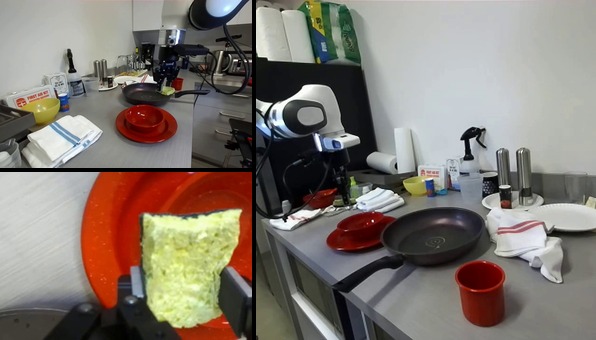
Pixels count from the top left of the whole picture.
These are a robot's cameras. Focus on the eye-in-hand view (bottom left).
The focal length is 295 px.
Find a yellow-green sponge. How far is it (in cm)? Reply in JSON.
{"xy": [191, 262], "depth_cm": 15.7}
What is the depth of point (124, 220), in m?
0.300
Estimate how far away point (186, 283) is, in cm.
16.1
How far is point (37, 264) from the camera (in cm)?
32.7
